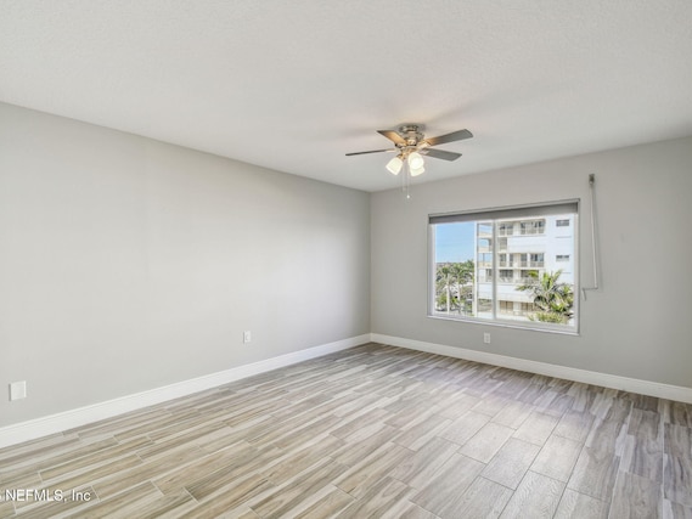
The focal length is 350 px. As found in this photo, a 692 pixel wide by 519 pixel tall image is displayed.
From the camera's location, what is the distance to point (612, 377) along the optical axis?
12.0 ft

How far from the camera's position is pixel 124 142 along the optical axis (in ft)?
10.4

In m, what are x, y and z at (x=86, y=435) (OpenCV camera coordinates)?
(-2.03, 1.38, 2.70)

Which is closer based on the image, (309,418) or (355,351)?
(309,418)

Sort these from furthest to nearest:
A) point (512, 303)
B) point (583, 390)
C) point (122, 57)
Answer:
point (512, 303), point (583, 390), point (122, 57)

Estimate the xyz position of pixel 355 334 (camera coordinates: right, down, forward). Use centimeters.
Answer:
(15, 122, 558)

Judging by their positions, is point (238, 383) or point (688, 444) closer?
point (688, 444)

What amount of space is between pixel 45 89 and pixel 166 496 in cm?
278

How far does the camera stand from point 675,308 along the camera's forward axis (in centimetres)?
334

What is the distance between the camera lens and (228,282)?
3934mm

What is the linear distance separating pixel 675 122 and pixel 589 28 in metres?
1.95

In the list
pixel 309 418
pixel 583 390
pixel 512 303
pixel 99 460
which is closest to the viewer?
pixel 99 460

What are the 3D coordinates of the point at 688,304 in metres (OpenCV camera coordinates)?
(3.25, 0.43, 3.28)

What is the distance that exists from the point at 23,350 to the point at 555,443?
410cm

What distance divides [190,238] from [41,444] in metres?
2.01

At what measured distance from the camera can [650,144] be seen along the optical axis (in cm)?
346

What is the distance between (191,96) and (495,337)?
4250 millimetres

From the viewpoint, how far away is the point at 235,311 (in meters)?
4.00

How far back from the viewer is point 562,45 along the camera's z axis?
74.5 inches

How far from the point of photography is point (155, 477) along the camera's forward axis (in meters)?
2.19

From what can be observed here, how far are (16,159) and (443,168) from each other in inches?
162

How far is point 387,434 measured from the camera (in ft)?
8.98

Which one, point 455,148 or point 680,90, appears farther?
point 455,148
